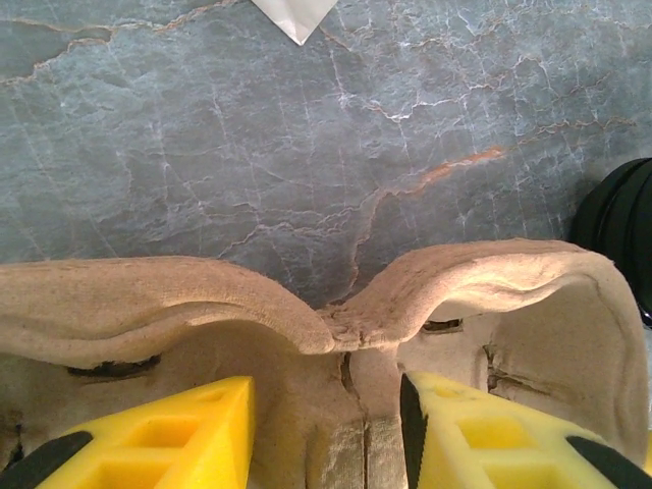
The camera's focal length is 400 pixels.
measured depth of pixel <513, 260>: 4.3 inches
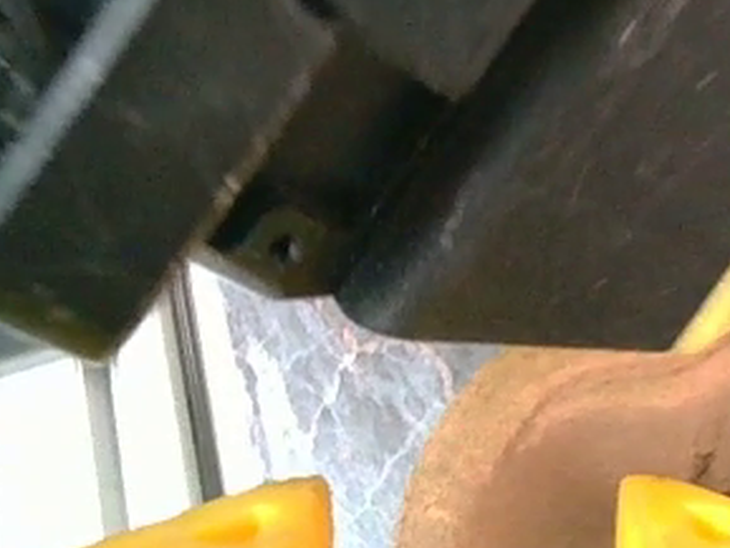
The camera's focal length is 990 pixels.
measured depth of pixel <372, 337>: 8.5 inches
